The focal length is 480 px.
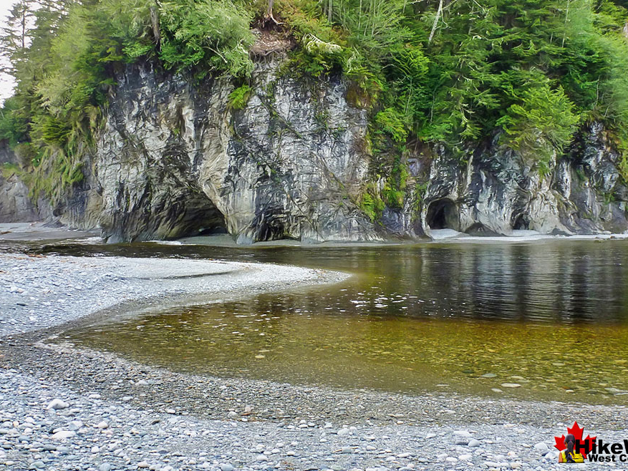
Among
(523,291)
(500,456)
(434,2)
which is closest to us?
(500,456)

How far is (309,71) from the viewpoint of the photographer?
3254cm

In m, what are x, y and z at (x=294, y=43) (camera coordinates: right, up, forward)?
(-1.33, 13.25, 33.02)

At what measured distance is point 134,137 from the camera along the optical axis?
3453 centimetres

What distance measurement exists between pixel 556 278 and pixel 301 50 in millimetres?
23880

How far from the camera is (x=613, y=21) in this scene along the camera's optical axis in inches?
1593

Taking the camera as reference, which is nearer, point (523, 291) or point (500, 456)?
point (500, 456)

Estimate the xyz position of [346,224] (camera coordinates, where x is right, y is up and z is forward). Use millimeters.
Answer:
(2294, 767, 33262)

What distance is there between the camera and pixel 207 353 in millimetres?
7515

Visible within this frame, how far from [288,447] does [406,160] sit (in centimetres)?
3290

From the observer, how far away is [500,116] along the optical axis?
117 feet

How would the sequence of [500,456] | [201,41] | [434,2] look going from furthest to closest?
[434,2]
[201,41]
[500,456]

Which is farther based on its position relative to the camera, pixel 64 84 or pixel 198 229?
pixel 198 229

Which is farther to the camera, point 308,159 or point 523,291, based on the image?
point 308,159

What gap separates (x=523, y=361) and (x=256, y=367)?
3869mm

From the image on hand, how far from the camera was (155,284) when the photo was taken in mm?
14160

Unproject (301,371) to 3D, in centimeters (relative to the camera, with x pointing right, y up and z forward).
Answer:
(-18, -189, 666)

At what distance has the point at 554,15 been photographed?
35.6 metres

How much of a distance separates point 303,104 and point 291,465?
102 ft

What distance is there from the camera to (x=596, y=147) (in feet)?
127

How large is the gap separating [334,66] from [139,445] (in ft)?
105

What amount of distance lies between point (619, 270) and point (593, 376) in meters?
12.9

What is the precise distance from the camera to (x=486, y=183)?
37161 millimetres
